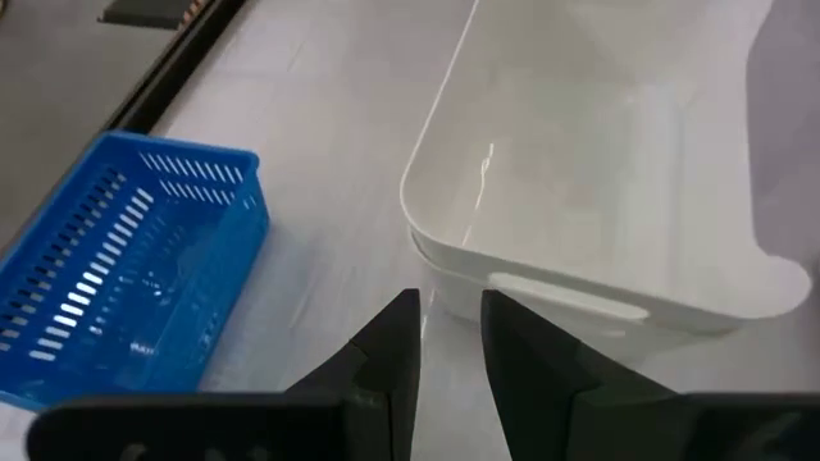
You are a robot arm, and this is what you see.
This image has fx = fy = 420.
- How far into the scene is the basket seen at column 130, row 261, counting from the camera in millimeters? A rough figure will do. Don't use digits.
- Two hundred seventy-eight millimetres
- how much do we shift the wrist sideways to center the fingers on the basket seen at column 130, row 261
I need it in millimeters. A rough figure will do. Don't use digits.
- Left two hundred three millimetres
